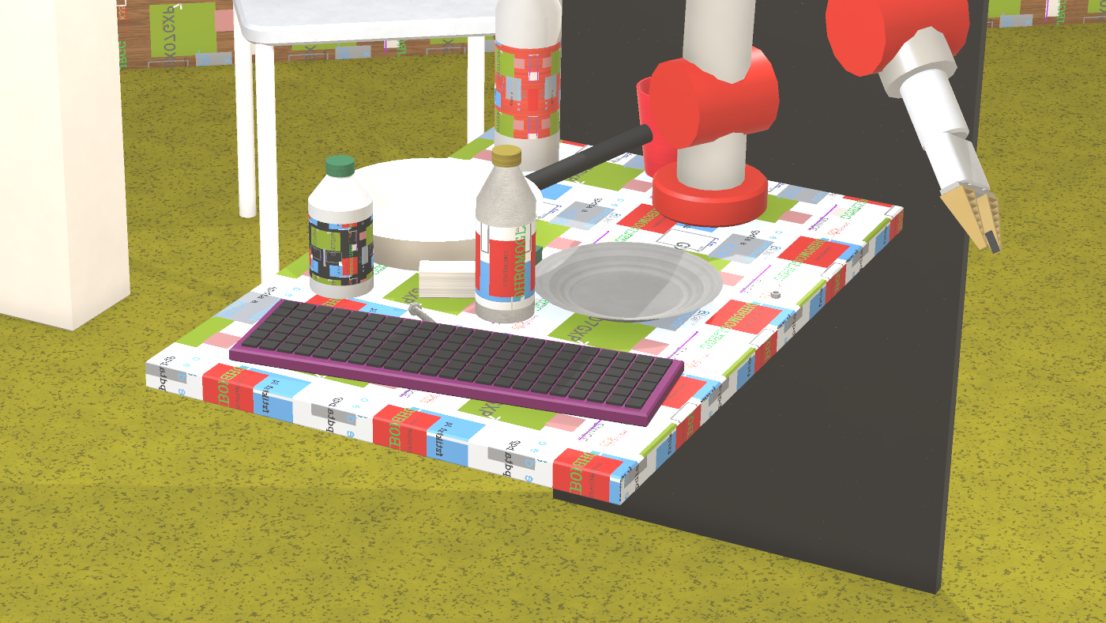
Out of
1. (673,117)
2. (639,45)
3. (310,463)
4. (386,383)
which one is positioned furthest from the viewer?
(310,463)

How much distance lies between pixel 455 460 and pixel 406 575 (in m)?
0.989

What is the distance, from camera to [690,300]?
304.4cm

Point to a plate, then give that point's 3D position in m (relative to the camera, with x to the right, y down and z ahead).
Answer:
(626, 281), at (0.078, -0.032, 3.098)

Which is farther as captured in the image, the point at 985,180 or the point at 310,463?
the point at 310,463

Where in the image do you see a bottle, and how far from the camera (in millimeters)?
[340,233], 3023 millimeters

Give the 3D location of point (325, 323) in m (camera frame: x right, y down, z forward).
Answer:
(-0.230, 0.012, 2.957)

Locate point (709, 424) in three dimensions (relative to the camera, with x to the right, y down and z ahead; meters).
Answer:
(0.203, 0.146, 3.784)

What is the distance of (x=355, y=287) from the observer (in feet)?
10.019

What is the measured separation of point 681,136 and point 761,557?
0.788 meters

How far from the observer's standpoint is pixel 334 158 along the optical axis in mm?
3030

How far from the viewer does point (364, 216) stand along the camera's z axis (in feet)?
9.938

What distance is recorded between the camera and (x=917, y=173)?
3.515 metres

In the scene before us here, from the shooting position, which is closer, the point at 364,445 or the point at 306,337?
the point at 306,337

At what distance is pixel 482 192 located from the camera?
116.91 inches

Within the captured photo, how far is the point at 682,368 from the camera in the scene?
289.9 cm

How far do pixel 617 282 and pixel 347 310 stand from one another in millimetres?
300

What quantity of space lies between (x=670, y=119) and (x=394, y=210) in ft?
1.062

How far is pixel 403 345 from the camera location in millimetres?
2914
